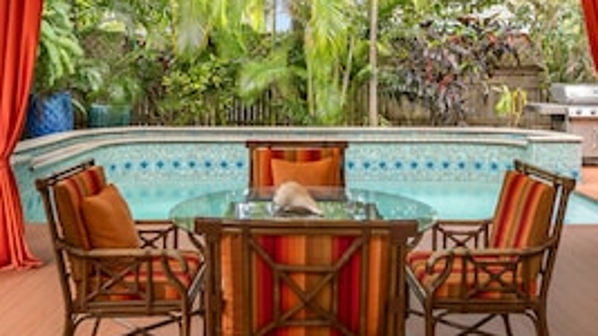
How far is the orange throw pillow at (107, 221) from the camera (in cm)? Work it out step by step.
Edge pixels: (107, 184), (125, 249)
Real size ≈ 29.0 cm
Size in pixels = √((125 - 107)² + (249 - 184)²) = 67 px
Focal length ≈ 710 px
Distance from the camera = focal length · real size / size in pixels = 710 · 29.0 / 67 = 307.3 cm
